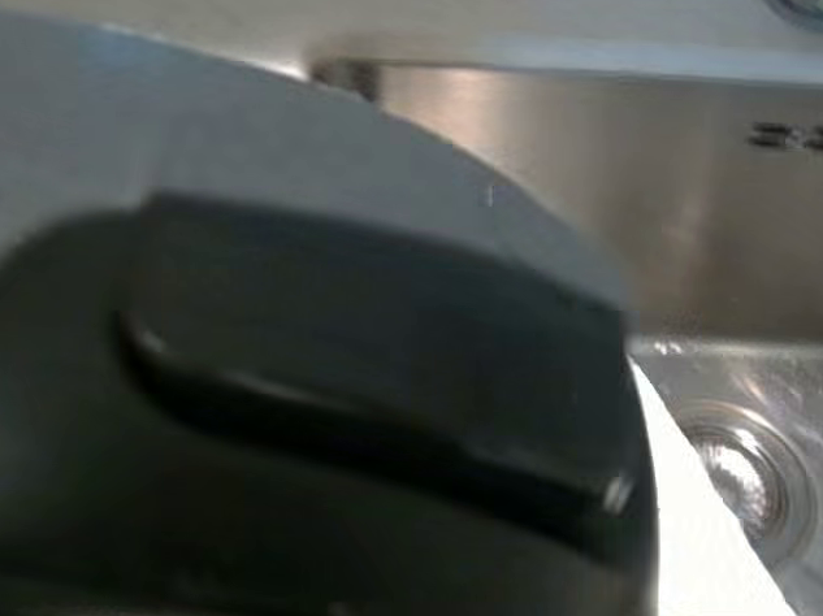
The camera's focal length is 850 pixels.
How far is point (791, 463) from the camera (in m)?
0.536
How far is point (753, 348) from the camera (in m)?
0.567
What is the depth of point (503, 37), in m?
0.395
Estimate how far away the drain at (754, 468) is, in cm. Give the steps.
Actual span ≈ 10.4 cm
Opposite edges: (712, 402), (802, 545)
Span in pixels = √((802 − 712)² + (545 − 402)²) = 169 px
Distance = focal length × actual span ÷ span in pixels = 850 × 10.4 ÷ 169 = 52.3 cm
